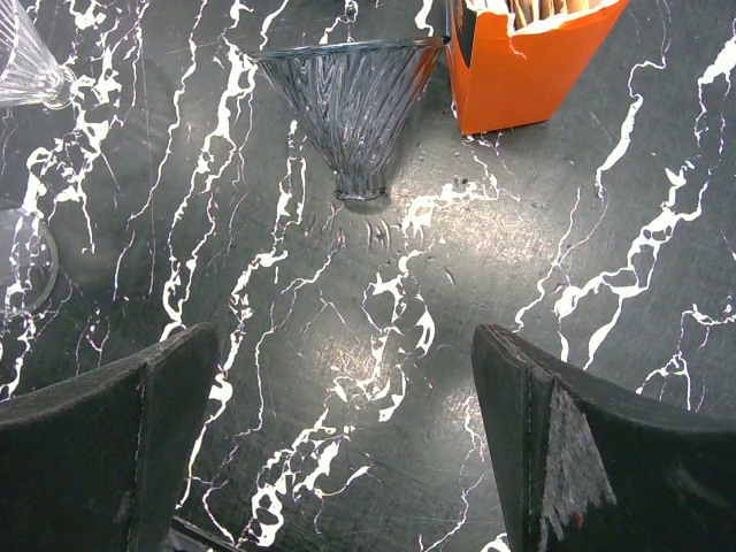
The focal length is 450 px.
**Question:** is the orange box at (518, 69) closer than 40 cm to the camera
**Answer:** Yes

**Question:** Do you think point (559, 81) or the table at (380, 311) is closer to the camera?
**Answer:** point (559, 81)

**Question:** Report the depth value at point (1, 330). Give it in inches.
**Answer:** Its depth is about 13.6 in.

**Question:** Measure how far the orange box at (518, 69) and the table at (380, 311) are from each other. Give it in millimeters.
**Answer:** The distance is about 162 mm.

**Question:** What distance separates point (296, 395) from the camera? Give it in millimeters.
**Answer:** 306 mm, roughly.

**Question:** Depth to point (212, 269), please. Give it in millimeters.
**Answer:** I'd say 315 mm.

